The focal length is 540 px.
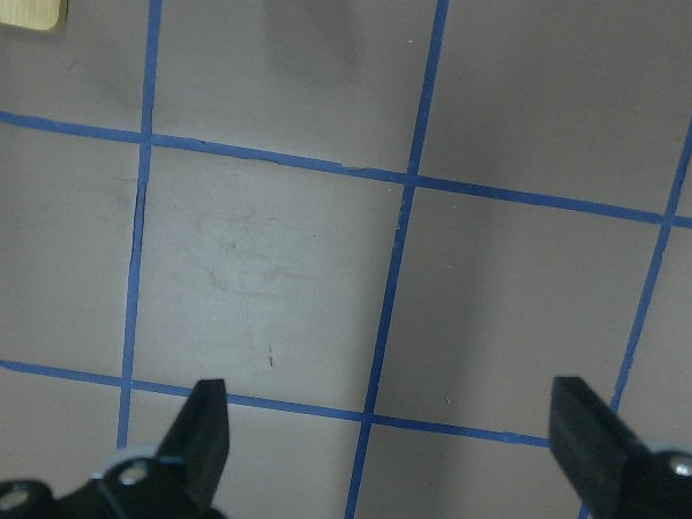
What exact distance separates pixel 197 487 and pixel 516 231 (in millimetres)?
431

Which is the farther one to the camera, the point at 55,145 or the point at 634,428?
the point at 634,428

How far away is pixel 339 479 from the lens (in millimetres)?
550

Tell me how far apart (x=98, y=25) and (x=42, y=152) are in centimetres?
12.2

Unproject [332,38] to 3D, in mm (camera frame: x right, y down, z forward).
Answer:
(-11, -189, 460)

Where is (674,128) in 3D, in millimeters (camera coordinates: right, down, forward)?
(290, -116, 473)

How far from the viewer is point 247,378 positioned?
527 millimetres

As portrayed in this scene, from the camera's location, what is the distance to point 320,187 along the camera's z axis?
0.487m

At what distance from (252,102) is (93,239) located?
0.194 metres

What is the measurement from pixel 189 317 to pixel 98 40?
25.7cm

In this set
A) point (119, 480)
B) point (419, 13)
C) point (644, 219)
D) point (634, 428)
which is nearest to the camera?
point (119, 480)

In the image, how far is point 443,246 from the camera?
0.498 meters

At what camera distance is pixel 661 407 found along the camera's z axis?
530 mm

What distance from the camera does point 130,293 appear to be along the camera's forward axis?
1.672ft

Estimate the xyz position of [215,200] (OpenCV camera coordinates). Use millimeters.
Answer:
(-119, -54, 490)

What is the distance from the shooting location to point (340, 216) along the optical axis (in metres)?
0.493

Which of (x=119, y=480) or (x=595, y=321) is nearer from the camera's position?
(x=119, y=480)

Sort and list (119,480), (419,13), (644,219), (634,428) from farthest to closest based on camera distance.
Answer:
(634,428) → (644,219) → (419,13) → (119,480)

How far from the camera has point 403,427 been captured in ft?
1.762

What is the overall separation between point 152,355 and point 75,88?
0.253m

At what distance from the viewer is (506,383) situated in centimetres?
52.6

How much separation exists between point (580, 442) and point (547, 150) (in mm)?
399

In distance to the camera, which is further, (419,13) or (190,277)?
(190,277)
